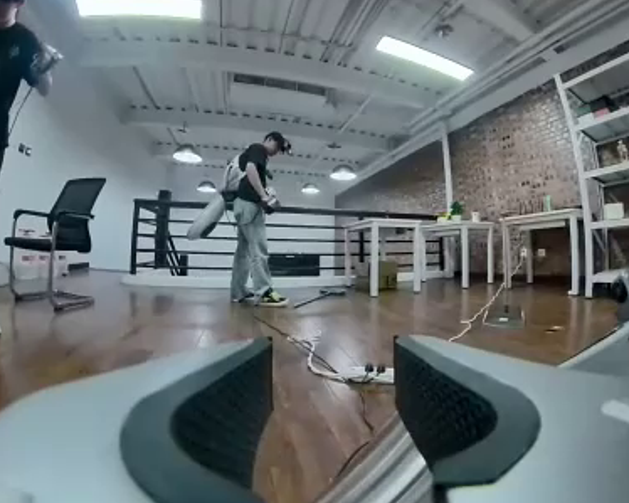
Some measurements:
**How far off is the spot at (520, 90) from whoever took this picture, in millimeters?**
2187 millimeters

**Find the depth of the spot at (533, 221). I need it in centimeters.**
187.4 centimeters

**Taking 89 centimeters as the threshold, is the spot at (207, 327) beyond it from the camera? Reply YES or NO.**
YES

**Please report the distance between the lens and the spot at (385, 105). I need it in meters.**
3.779 meters

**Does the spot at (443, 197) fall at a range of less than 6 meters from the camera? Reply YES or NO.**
YES

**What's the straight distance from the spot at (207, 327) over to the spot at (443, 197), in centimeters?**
382.9 centimeters

